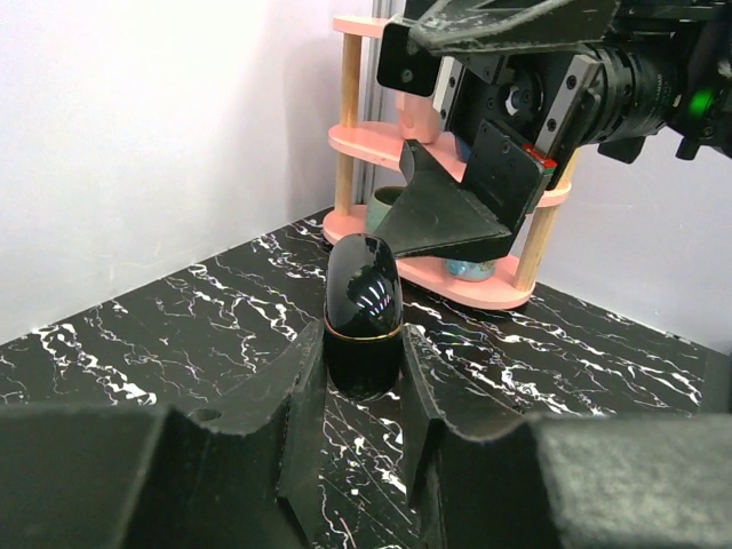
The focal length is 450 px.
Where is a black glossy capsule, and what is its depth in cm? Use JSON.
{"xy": [364, 351], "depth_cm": 12.3}
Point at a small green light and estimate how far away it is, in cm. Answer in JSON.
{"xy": [702, 97], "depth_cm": 23.9}
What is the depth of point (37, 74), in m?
0.46
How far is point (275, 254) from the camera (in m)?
0.77
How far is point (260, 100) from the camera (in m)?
0.70
